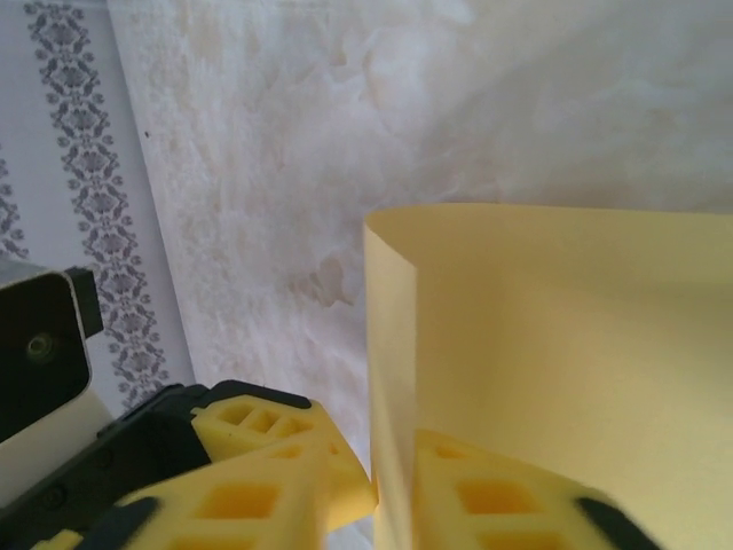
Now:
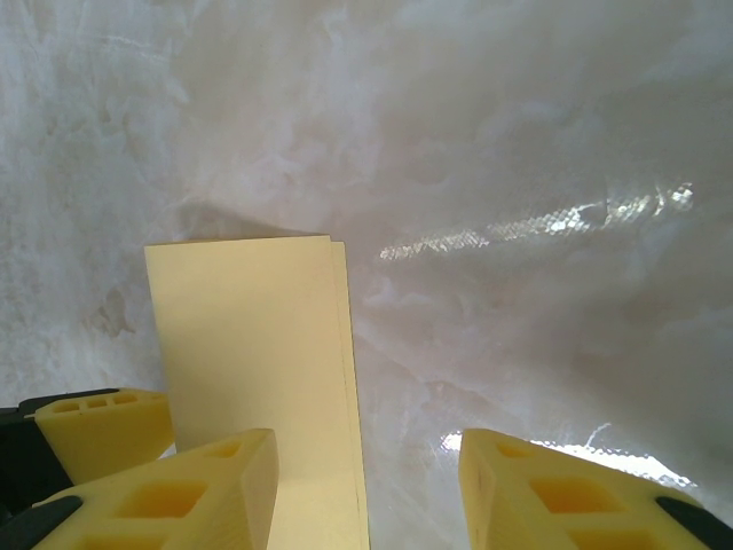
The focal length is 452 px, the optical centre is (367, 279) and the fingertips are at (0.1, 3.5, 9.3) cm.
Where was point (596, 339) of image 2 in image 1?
out of view
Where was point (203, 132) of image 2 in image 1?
[490, 59]
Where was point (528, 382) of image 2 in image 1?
out of view
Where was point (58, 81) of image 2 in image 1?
[284, 27]
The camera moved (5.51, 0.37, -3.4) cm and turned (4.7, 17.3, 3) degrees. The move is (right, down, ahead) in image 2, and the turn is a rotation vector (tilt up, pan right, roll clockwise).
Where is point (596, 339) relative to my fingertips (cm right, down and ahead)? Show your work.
In image 1: out of view, so can't triangulate
Depth ≈ 10.0 cm
Right of the camera = (x - centre x) · depth / focal length = (596 - 367) · 10.0 / 452 = 5.1 cm
Down from the camera = (y - centre y) · depth / focal length = (339 - 279) · 10.0 / 452 = 1.3 cm
Offset = (right, down, depth) - fingertips = (5.1, 1.3, 10.0) - (0.1, 3.5, 9.3) = (5.0, -2.2, 0.7) cm
Would the fingertips close on that exact spot? no
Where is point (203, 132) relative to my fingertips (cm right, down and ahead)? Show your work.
In image 1: (490, 59)
Lens distortion: small
Without the rotation = (490, 59) rotated by (-4.7, -17.3, -3) degrees = (339, 107)
Disparity in x = 339 - 203 = 136 px
Pixels from centre = 339 - 367 = -28 px
Depth = (focal length · move right - pixels from centre · move ahead) / disparity = (452 · 5.51 - (-28) · (-3.4)) / 136 = (2490.52 - 95.2) / 136 = 2395.32 / 136 = 17.6 cm
Right of the camera = (x - centre x) · depth / focal length = (203 - 367) · 17.6 / 452 = -6.4 cm
Down from the camera = (y - centre y) · depth / focal length = (132 - 279) · 17.6 / 452 = -5.7 cm
Offset = (right, down, depth) - fingertips = (-6.4, -5.7, 17.6) - (0.1, 3.5, 9.3) = (-6.5, -9.2, 8.3) cm
Would the fingertips close on that exact spot? no
